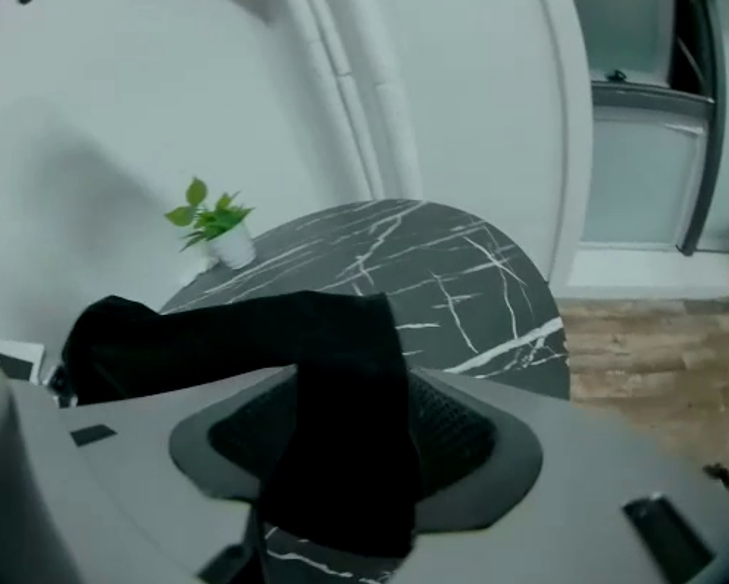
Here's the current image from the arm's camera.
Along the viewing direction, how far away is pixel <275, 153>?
73.3 cm.
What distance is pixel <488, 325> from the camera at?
20.3 cm.
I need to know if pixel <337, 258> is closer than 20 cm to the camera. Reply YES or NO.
NO.
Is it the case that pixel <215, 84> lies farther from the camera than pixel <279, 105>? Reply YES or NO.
NO.
